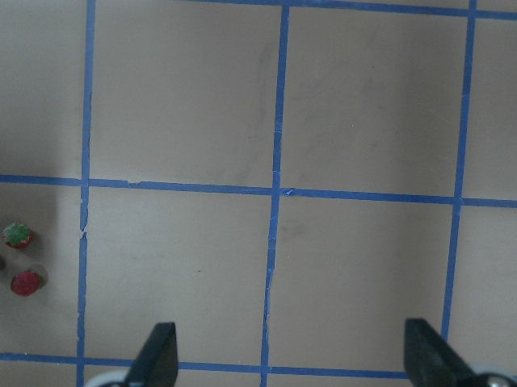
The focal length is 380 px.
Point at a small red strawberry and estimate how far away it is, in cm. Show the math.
Pixel: (17, 235)
Edge pixels: (8, 226), (26, 245)
Apparent size = √((26 − 8)² + (245 − 226)²) = 26 px
Actual size ≈ 3.1 cm
Depth = focal length × actual size ÷ apparent size = 380 × 3.1 ÷ 26 = 45.3 cm
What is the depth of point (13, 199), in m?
0.482
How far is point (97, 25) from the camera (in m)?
0.469
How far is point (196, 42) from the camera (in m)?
0.472
